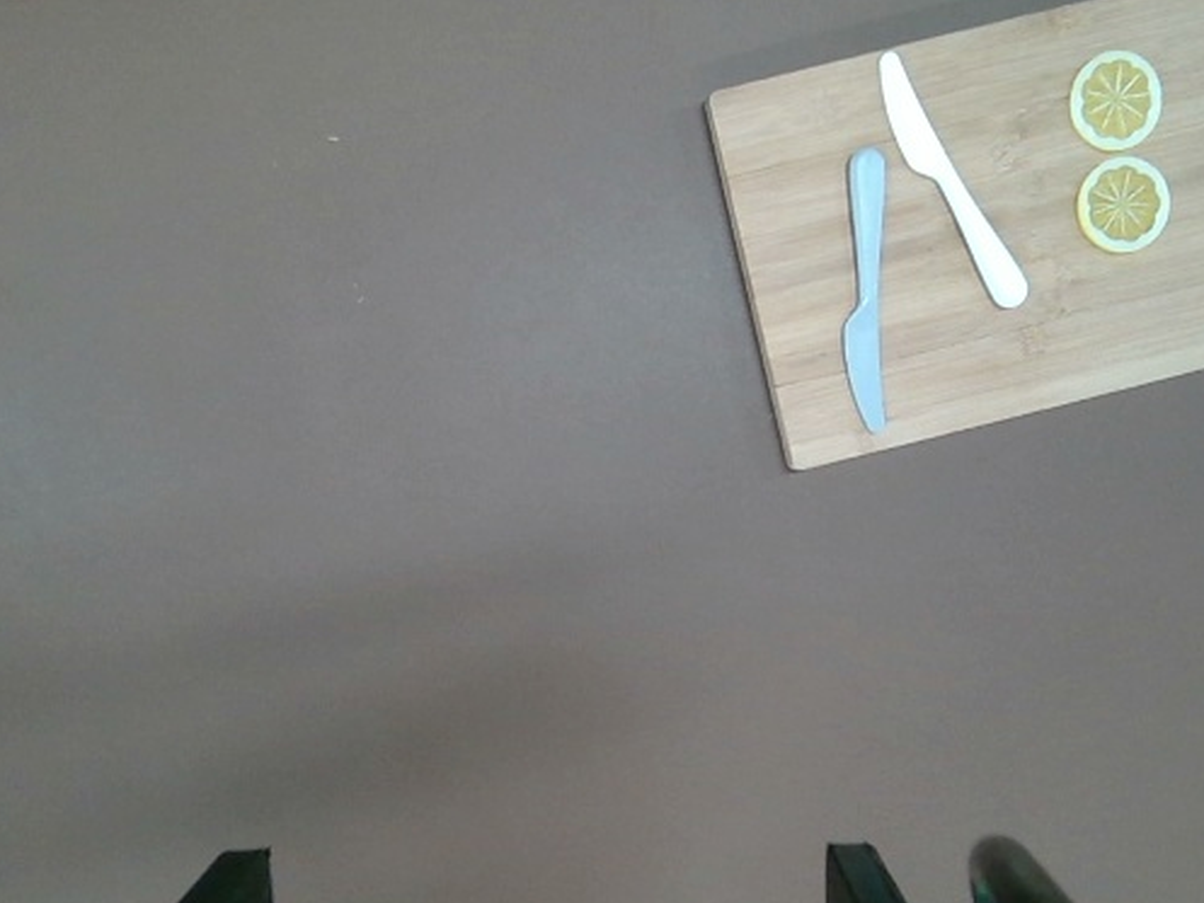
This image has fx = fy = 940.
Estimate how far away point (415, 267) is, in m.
0.587
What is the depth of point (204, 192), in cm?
57.6
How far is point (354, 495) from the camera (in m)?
0.602
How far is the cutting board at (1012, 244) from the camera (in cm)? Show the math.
Physical size ≈ 23.8 cm
Edges: (961, 33), (1051, 405)
Size in the image = √((1051 − 961)² + (405 − 33)²) = 383 px
Distance = focal length × physical size / size in the image = 940 × 23.8 / 383 = 58.4 cm
